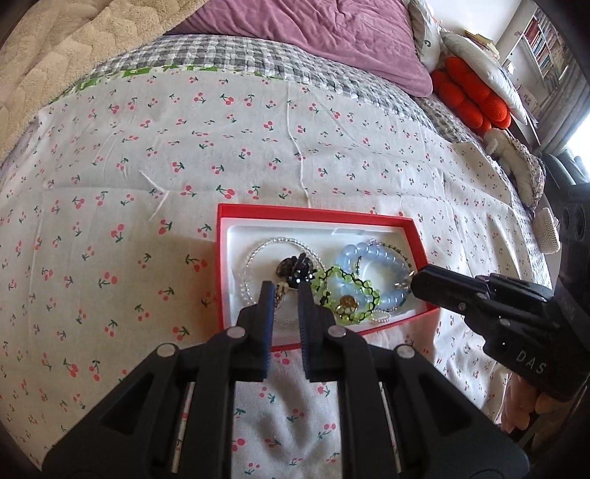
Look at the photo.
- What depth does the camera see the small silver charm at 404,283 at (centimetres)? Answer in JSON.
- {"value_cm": 17.7}
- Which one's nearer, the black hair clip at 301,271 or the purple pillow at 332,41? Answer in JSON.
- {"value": "black hair clip"}
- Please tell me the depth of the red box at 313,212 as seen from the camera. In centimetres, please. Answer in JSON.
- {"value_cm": 16.2}
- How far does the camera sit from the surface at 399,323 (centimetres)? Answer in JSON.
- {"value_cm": 13.6}
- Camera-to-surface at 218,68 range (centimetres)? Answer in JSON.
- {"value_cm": 24.2}
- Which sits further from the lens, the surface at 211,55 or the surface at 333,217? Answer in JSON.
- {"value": "surface at 211,55"}
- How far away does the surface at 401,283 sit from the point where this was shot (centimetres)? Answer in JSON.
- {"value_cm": 17.7}
